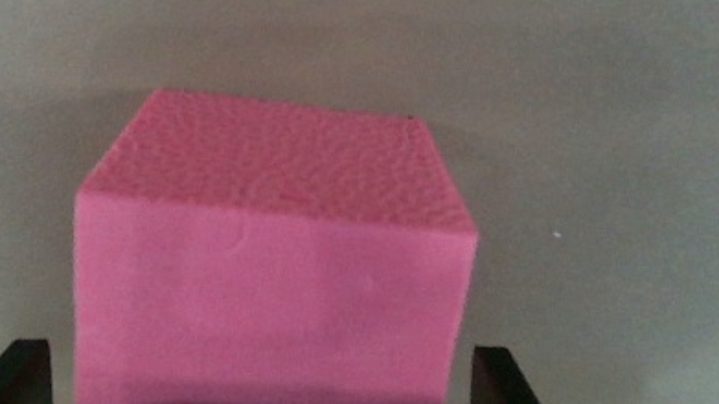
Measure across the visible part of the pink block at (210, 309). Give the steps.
True size ≈ 5.8 cm
Opposite edges: (76, 296), (457, 333)
Apparent size = sqrt((457 - 76)^2 + (333 - 296)^2) = 383 px
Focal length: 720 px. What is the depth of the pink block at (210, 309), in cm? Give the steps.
Distance = focal length * true size / apparent size = 720 * 5.8 / 383 = 10.9 cm
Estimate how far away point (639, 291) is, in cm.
17.8
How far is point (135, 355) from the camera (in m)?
0.11
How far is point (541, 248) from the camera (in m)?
0.17
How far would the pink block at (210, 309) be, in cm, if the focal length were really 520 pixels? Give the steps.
Distance = focal length * true size / apparent size = 520 * 5.8 / 383 = 7.9 cm
